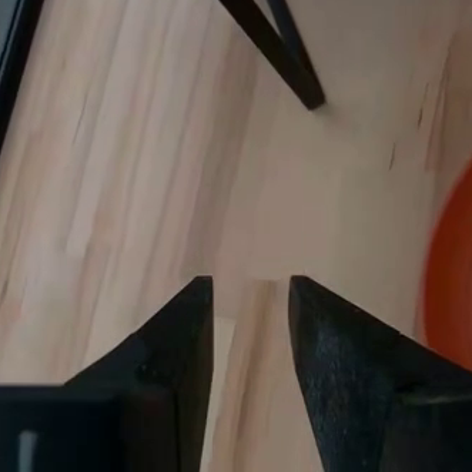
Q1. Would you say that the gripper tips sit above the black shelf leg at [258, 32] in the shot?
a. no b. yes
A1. a.

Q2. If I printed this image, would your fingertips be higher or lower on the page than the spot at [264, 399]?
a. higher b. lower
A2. a.

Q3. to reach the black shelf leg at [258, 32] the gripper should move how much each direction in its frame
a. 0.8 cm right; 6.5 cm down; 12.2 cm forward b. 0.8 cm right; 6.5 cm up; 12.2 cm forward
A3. b.

